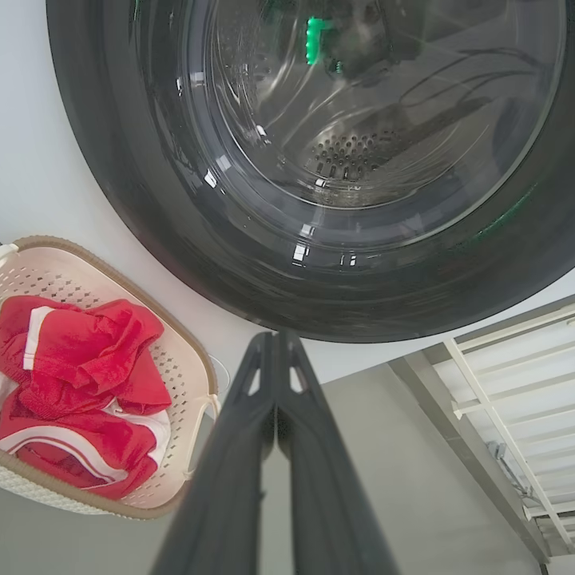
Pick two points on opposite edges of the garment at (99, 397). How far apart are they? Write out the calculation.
Real span ≈ 16.1 cm
Opposite edges: (12, 393), (170, 402)
Apparent span = sqrt((170 - 12)^2 + (402 - 393)^2) = 158 px
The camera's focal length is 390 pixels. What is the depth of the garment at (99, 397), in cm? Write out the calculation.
Distance = focal length * real span / apparent span = 390 * 16.1 / 158 = 39.7 cm
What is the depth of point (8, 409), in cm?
37.3
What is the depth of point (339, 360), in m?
0.501
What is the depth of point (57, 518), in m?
0.418
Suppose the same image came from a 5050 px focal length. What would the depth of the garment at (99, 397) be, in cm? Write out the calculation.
Distance = focal length * real span / apparent span = 5050 * 16.1 / 158 = 514.6 cm
